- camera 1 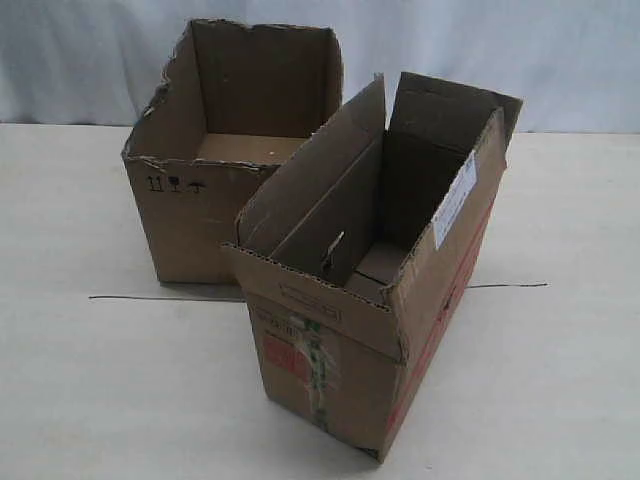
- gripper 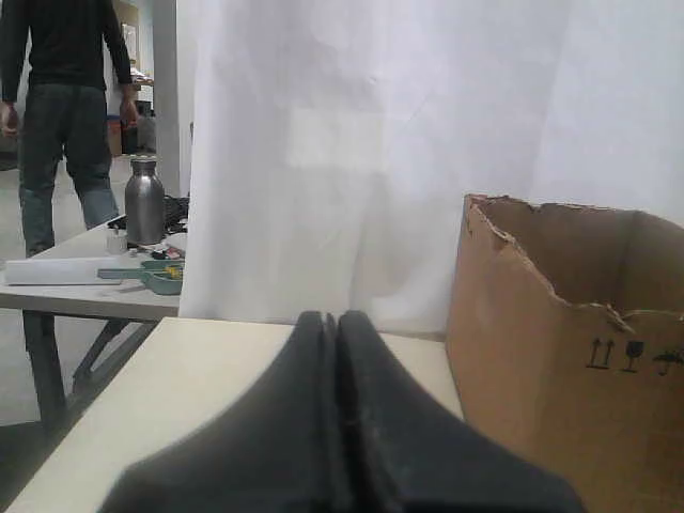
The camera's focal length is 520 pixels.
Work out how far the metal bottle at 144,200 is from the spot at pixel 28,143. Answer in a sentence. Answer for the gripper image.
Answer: From the metal bottle at 144,200 to the spot at pixel 28,143 it is 48.7 inches.
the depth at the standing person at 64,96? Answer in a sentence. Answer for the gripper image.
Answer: The camera sees the standing person at 64,96 at a depth of 75.4 inches.
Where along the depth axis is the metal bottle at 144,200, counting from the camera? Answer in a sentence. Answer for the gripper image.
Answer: The z-distance from the camera to the metal bottle at 144,200 is 40.6 inches.
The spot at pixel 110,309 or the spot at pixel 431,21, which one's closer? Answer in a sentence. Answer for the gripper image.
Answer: The nearer to the camera, of the spot at pixel 431,21 and the spot at pixel 110,309, is the spot at pixel 431,21.
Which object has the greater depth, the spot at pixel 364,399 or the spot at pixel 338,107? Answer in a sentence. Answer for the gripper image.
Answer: Of the spot at pixel 364,399 and the spot at pixel 338,107, the more distant from the viewpoint is the spot at pixel 338,107.
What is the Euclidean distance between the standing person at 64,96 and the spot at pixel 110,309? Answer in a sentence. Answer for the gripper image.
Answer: As the crow flies, the standing person at 64,96 to the spot at pixel 110,309 is 54.1 inches.
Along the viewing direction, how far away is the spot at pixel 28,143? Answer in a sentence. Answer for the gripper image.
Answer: The z-distance from the camera to the spot at pixel 28,143 is 77.3 inches.
